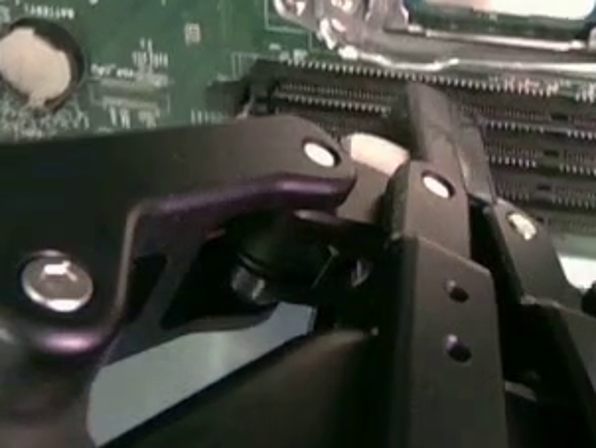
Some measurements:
(1) I'd like to know the distance between the point at (26, 40) and the point at (571, 395). Use mm. Digits only.
Solution: 164
(2) distance from camera to the point at (547, 38) in mm? Digits only.
Solution: 168
(3) From the camera, how far is the point at (75, 362) in mm? Digits only.
Solution: 70
